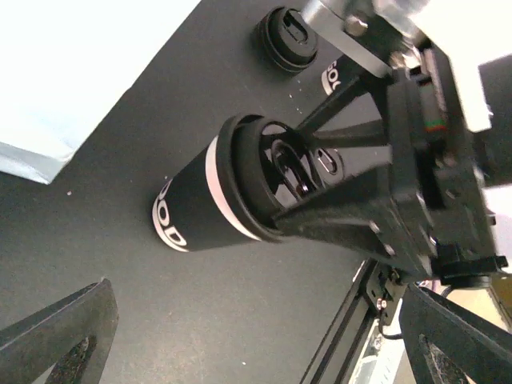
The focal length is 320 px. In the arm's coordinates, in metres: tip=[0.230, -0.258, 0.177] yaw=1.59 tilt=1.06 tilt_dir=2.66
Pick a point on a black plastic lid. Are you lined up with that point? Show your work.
Black plastic lid: at (290, 43)
Where the gripper would land if it went straight down: (99, 317)
Gap right in the picture ≈ 0.151 m
Gap up in the picture ≈ 0.336 m
Picture right, in the arm's axes = (cos(yaw), sin(yaw)) = (cos(1.59), sin(1.59)) = (-0.019, 1.000)
Picture up, in the arm's axes = (-sin(yaw), cos(yaw)) = (-1.000, -0.019)
Move = gap right × picture right + gap up × picture up = 0.151 × (-0.019, 1.000) + 0.336 × (-1.000, -0.019) = (-0.339, 0.145) m
New position = tip + move = (0.230, -0.258) + (-0.339, 0.145) = (-0.109, -0.113) m
Length of the move = √((-0.339)² + 0.145²) = 0.369 m
Lined up (within 0.02 m)? 0.369 ≥ 0.02, so no
